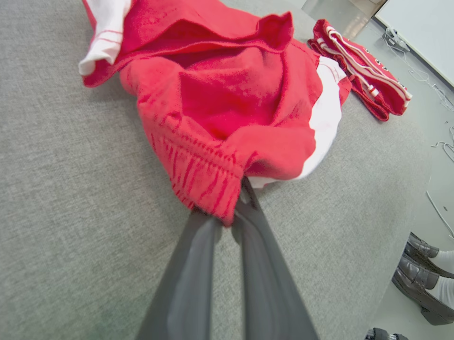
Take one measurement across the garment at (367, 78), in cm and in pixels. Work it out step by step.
Physical span: about 18.5 cm
Edges: (315, 25), (402, 114)
Span in the image = sqrt((402 - 315)^2 + (114 - 25)^2) = 124 px
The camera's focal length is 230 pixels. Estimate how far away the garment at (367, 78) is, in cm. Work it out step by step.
Distance = focal length * physical span / span in the image = 230 * 18.5 / 124 = 34.3 cm
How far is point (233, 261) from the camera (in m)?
0.138
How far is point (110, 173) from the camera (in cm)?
12.9
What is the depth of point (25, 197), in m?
0.106
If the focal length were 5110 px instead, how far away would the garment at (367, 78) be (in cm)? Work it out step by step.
Distance = focal length * physical span / span in the image = 5110 * 18.5 / 124 = 762.4 cm
